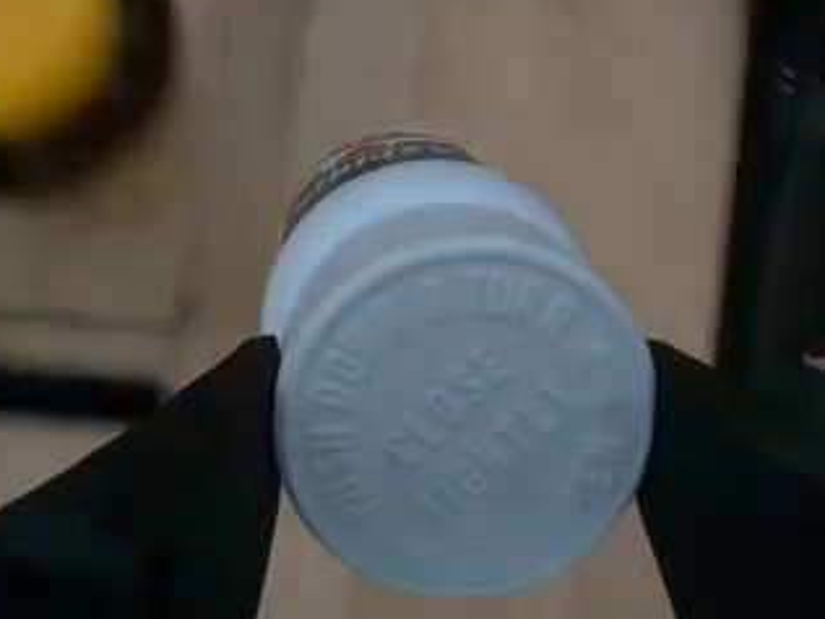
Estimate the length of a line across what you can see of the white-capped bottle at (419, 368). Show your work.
True size ≈ 4.1 cm
Endpoints: (276, 386), (643, 340)
Size in pixels = √((643 - 276)² + (386 - 340)²) = 370 px
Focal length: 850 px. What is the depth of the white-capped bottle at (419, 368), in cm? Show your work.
Depth = focal length × true size / size in pixels = 850 × 4.1 / 370 = 9.4 cm
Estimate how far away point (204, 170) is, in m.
0.332
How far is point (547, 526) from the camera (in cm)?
10.0
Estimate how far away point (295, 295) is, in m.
0.105
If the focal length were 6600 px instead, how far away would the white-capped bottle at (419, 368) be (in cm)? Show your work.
Depth = focal length × true size / size in pixels = 6600 × 4.1 / 370 = 73.1 cm
